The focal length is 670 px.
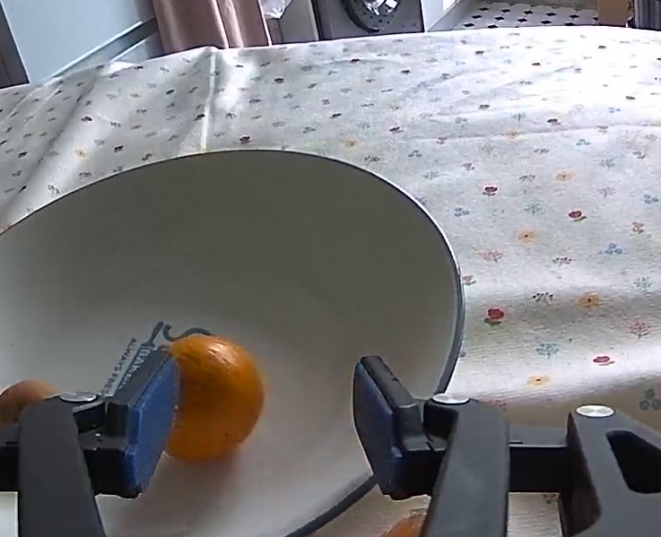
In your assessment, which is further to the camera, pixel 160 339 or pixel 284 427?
pixel 160 339

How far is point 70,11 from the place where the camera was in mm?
1040

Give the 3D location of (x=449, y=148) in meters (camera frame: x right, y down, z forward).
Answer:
(0.064, -0.063, 0.348)

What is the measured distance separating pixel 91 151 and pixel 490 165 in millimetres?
250

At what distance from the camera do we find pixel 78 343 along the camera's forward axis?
262 millimetres

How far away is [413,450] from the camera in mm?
97

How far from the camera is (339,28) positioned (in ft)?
5.732

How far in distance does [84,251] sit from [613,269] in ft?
0.741

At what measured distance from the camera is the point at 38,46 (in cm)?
99.7

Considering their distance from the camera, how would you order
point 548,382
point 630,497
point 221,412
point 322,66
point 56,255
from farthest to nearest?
point 322,66 → point 56,255 → point 548,382 → point 221,412 → point 630,497

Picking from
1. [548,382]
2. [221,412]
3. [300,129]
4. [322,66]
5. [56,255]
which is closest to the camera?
[221,412]

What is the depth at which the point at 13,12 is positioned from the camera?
0.937 metres

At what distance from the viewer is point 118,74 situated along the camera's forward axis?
1.596 feet

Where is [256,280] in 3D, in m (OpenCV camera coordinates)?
(-0.030, 0.005, 0.271)

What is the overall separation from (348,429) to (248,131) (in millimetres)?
243

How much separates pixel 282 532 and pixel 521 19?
2.634 m

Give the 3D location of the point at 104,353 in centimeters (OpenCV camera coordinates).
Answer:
(-8.9, 3.5, 25.6)

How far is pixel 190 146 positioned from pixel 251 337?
0.178m

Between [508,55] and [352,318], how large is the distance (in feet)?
0.926

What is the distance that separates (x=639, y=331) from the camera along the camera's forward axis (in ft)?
0.749

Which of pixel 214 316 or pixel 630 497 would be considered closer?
pixel 630 497

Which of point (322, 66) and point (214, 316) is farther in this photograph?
point (322, 66)

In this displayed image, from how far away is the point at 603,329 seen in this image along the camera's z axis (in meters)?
0.232
